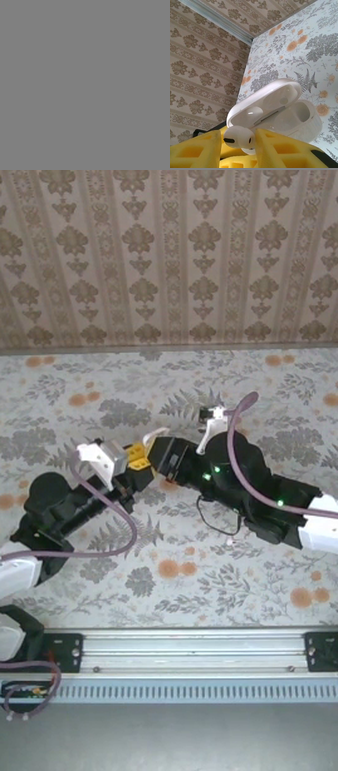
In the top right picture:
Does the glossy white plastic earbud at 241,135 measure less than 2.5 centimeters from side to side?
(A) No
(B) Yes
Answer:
B
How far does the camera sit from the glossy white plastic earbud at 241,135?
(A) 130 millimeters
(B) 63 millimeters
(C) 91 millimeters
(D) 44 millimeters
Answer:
C
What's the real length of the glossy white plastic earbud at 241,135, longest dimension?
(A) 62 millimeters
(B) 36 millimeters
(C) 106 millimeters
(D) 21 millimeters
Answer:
D
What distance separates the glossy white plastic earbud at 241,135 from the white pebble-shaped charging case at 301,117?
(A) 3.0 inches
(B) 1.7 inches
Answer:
B
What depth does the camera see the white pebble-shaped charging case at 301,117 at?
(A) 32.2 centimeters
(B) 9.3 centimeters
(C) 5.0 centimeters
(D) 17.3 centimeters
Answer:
B
